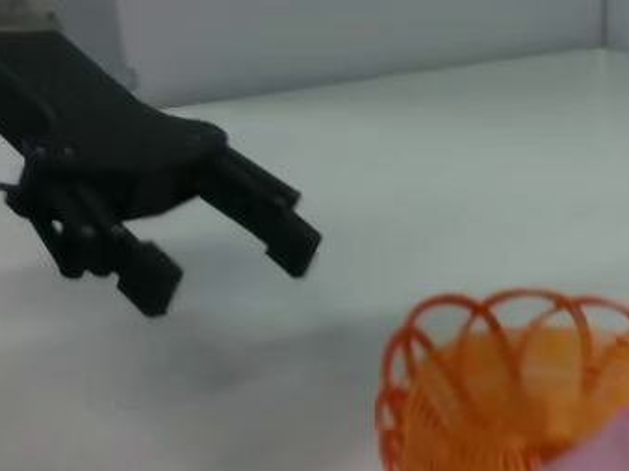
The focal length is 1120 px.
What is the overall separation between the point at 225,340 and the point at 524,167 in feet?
0.83

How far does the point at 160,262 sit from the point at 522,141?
0.39 metres

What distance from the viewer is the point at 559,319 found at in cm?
46.3

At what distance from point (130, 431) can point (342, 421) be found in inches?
3.13

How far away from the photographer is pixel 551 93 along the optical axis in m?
0.81

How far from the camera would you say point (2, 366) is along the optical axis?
493 millimetres

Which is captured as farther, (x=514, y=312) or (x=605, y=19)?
(x=605, y=19)

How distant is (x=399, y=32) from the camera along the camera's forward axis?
0.88 m

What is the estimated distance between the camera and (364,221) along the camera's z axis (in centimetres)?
61.1

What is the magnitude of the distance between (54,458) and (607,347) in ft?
0.67

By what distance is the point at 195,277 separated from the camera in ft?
1.84

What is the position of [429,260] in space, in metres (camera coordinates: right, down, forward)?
(0.057, 0.013, 0.553)

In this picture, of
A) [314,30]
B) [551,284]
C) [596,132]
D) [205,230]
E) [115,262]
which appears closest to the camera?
[115,262]

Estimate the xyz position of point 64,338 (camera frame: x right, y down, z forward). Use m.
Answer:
(-0.110, 0.045, 0.511)

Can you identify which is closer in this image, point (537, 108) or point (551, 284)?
point (551, 284)

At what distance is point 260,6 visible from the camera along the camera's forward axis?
2.780ft

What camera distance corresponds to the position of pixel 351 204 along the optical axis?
633 mm

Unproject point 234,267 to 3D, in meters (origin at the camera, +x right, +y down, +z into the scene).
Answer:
(-0.040, 0.016, 0.567)

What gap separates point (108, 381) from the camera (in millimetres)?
471

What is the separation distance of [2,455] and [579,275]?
0.861ft

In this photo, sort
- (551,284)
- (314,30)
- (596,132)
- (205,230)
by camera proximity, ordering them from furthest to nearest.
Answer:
1. (314,30)
2. (596,132)
3. (205,230)
4. (551,284)

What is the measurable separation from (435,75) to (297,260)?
1.613 ft

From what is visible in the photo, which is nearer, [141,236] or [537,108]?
[141,236]
